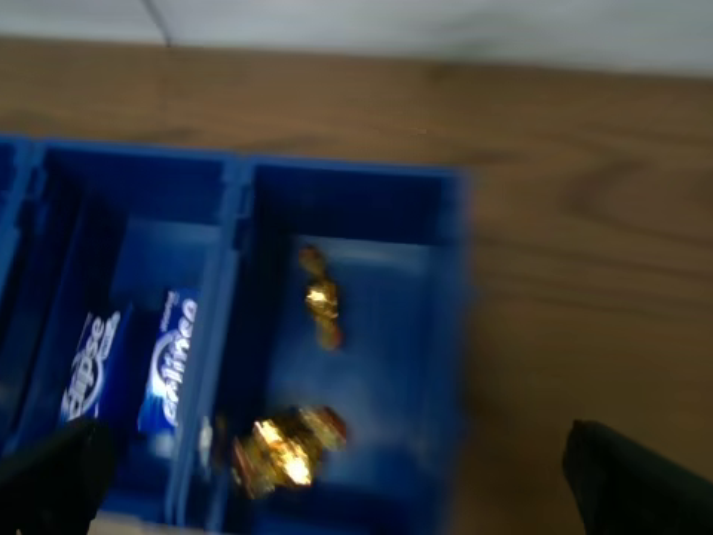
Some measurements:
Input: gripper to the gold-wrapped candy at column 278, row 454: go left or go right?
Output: Left
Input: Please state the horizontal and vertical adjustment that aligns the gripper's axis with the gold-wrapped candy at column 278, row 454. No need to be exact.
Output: Left by 3 cm, down by 12 cm
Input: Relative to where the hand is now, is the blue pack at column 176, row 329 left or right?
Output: Left
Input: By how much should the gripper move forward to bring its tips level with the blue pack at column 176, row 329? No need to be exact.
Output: 13 cm
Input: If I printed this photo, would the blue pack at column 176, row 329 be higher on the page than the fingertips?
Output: Yes
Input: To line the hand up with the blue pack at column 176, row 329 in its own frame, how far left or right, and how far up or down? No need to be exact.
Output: Left by 9 cm, down by 7 cm
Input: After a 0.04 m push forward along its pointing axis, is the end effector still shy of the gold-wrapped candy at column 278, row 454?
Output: Yes
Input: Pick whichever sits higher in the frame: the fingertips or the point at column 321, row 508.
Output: The fingertips
